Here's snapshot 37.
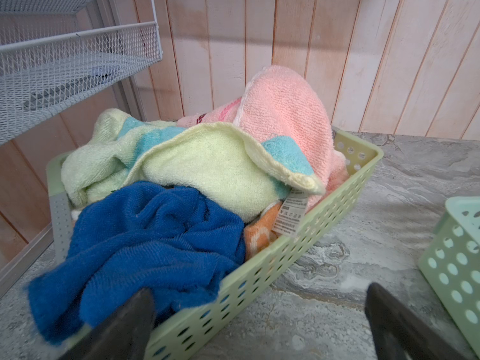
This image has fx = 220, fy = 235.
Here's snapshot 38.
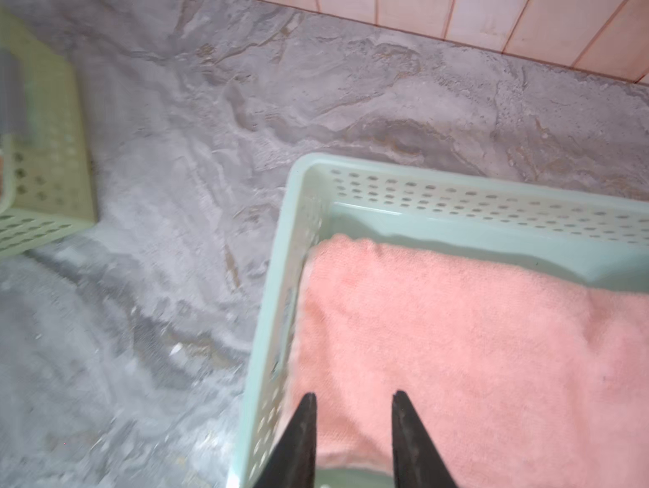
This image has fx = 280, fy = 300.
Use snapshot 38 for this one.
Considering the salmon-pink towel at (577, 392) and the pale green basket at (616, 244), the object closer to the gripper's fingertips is the salmon-pink towel.
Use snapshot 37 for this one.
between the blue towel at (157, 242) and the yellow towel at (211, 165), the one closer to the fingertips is the blue towel.
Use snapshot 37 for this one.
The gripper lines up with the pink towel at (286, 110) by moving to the right.
